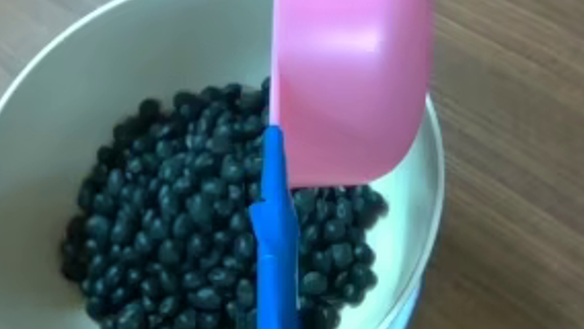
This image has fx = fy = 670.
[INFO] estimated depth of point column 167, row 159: 27 cm
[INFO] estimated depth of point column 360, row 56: 14 cm
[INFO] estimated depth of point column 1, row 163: 25 cm
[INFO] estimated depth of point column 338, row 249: 26 cm
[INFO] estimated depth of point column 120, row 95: 29 cm
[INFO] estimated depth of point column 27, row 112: 26 cm
